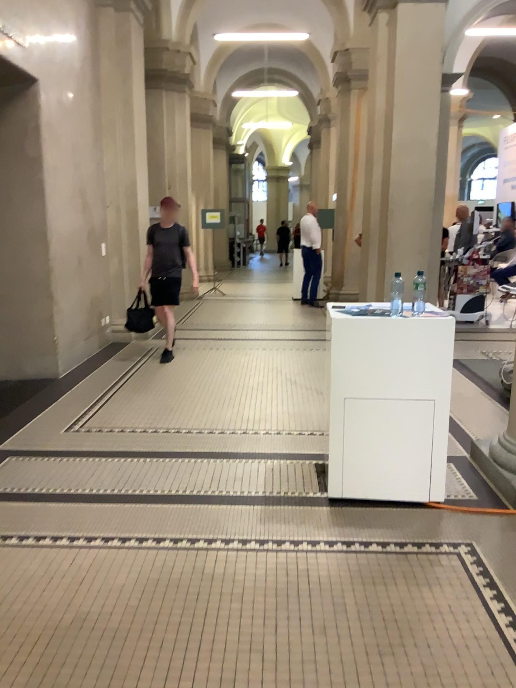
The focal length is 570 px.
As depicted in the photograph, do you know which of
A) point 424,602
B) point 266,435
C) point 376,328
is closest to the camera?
point 424,602

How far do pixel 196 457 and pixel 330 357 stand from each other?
4.19 ft

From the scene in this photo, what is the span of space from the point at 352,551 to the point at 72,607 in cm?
120

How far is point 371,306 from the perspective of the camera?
3.02 metres

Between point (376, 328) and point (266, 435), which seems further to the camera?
point (266, 435)

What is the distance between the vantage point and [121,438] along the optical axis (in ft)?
13.2

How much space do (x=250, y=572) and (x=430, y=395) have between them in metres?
1.22

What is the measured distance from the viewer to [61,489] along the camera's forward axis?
319 centimetres

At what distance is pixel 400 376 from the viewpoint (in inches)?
112

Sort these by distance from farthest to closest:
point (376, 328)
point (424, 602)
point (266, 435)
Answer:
point (266, 435) → point (376, 328) → point (424, 602)

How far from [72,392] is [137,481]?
195 cm

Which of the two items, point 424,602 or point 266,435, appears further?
point 266,435

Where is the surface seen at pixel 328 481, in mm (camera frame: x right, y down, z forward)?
(379, 771, 3047)

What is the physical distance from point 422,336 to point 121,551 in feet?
5.72

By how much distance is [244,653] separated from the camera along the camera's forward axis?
196cm

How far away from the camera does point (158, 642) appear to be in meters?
2.02

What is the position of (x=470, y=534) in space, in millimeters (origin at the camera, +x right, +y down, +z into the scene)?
(1020, 948, 2730)

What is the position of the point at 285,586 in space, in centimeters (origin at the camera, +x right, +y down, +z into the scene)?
(11, 102, 233)

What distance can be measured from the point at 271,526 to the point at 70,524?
99cm

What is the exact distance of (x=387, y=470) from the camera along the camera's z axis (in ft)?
9.69

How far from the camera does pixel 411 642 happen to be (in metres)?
2.01

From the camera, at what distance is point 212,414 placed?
450cm
